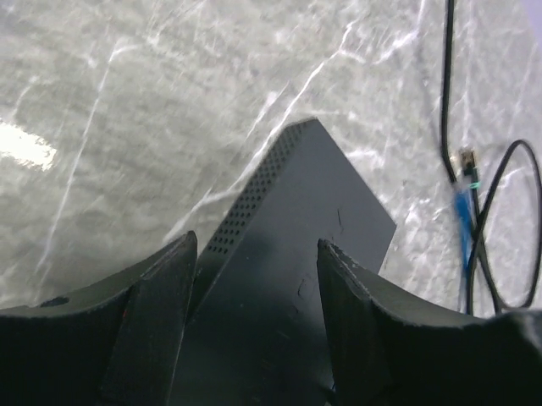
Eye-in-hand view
the dark switch at (313, 202) range from camera = 172 millimetres.
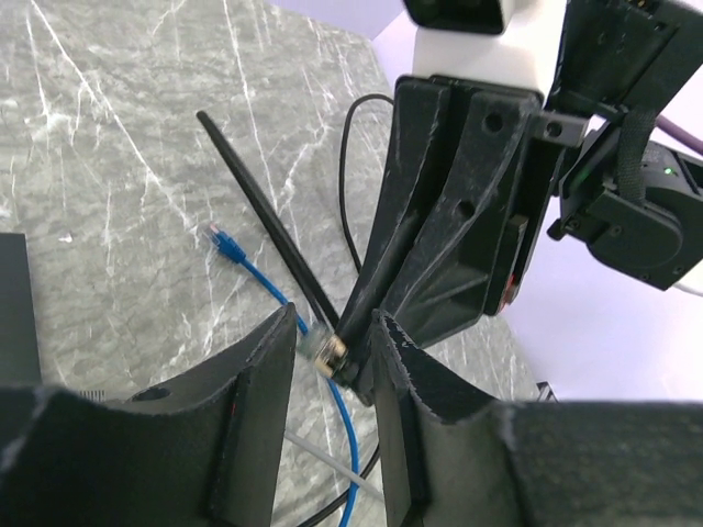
the loose blue plug at (225, 244) range from camera = 365 millimetres.
